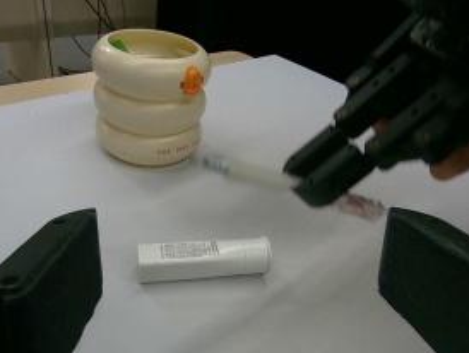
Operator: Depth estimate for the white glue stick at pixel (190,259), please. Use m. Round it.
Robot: 0.24 m from the camera.
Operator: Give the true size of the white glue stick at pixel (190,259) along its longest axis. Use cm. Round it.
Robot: Around 9 cm long.
